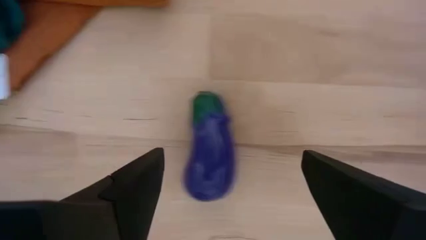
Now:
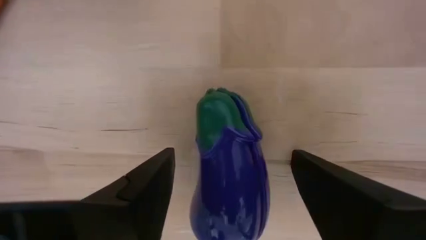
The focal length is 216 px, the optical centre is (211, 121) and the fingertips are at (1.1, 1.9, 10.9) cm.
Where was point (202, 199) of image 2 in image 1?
[195, 159]
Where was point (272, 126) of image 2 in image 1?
[242, 119]
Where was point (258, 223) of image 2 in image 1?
[224, 178]
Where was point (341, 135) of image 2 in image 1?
[287, 127]
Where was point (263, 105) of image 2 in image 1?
[236, 104]
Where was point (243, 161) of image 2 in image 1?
[218, 134]
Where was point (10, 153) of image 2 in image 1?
[51, 135]
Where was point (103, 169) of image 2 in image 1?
[120, 148]
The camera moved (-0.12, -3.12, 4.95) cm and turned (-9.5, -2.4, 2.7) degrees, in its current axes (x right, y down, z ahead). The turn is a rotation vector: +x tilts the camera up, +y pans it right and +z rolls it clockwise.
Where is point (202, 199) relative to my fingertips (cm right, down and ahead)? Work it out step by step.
Same point in image 1: (195, 159)
Lens distortion: small
With the camera's turn undone = (195, 159) rotated by (9.5, 2.4, -2.7) degrees = (205, 123)
Parallax in y = 123 − 199 = -76 px
Pixels from centre = 123 − 121 = 2 px
Depth = (focal length × move down − pixels from centre × move ahead) ÷ parallax = (216 × (-3.12) − 2 × 4.95) ÷ (-76) = (-673.92 − 9.9) ÷ (-76) = -683.82 ÷ (-76) = 9.0 cm
Right of the camera = (x − centre x) × depth ÷ focal length = (202 − 211) × 9.0 ÷ 216 = -0.4 cm
Down from the camera = (y − centre y) × depth ÷ focal length = (199 − 121) × 9.0 ÷ 216 = 3.2 cm
From the fingertips = (right, down, depth) − fingertips = (-0.4, 3.2, 9.0) − (1.1, 1.9, 10.9) = (-1.5, 1.3, -1.9) cm
Between the fingers? yes
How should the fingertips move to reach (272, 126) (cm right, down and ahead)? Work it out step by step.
Same point in image 1: (242, 119)
Lens distortion: small
With the camera's turn undone = (242, 119) rotated by (9.5, 2.4, -2.7) degrees = (251, 81)
Parallax in y = 81 − 126 = -45 px
Pixels from centre = 81 − 121 = -40 px
Depth = (focal length × move down − pixels from centre × move ahead) ÷ parallax = (216 × (-3.12) − (-40) × 4.95) ÷ (-45) = (-673.92 − (-198)) ÷ (-45) = -475.92 ÷ (-45) = 10.6 cm
Right of the camera = (x − centre x) × depth ÷ focal length = (272 − 211) × 10.6 ÷ 216 = 3.0 cm
Down from the camera = (y − centre y) × depth ÷ focal length = (126 − 121) × 10.6 ÷ 216 = 0.2 cm
From the fingertips = (right, down, depth) − fingertips = (3.0, 0.2, 10.6) − (1.1, 1.9, 10.9) = (1.9, -1.7, -0.3) cm
Between the fingers? maybe
